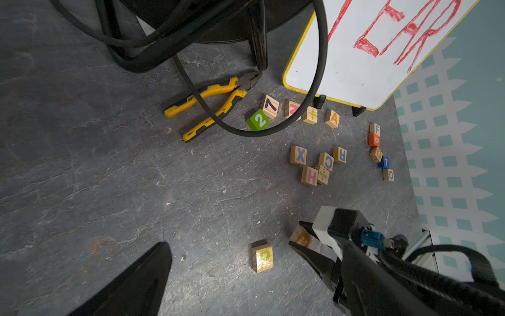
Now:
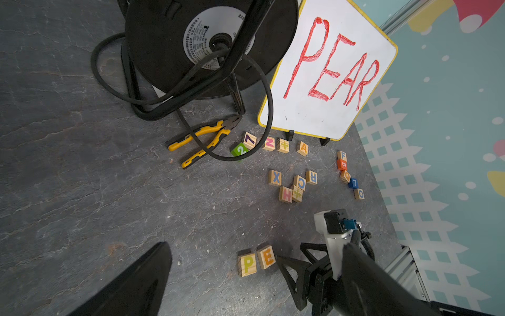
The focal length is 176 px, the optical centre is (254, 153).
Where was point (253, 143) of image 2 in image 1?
[275, 110]
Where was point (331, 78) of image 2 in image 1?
[390, 22]
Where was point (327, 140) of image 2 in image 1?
[362, 109]
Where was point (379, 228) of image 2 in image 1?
[403, 212]
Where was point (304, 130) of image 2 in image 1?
[337, 95]
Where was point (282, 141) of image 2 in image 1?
[309, 108]
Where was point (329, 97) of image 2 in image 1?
[380, 51]
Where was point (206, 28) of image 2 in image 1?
out of view
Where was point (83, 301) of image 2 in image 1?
[62, 310]
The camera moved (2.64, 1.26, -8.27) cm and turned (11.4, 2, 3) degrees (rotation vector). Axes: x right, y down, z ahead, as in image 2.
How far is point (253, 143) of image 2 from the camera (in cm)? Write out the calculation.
Same point in image 1: (275, 110)
Lens distortion: small
Corrected for the turn = (275, 110) rotated by (-11.4, -2, -3) degrees = (267, 145)
Parallax in x = 267 - 253 = 14 px
Pixels from centre = 267 - 254 = 13 px
Depth = (focal length × move right - pixels from centre × move ahead) / parallax = (176 × 2.64 - 13 × (-8.27)) / 14 = (464.64 - (-107.51)) / 14 = 572.15 / 14 = 40.9 cm
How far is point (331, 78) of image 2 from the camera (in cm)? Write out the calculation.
Same point in image 1: (390, 22)
Lens distortion: small, but non-square pixels can throw off triangulation
Depth ≈ 43.1 cm
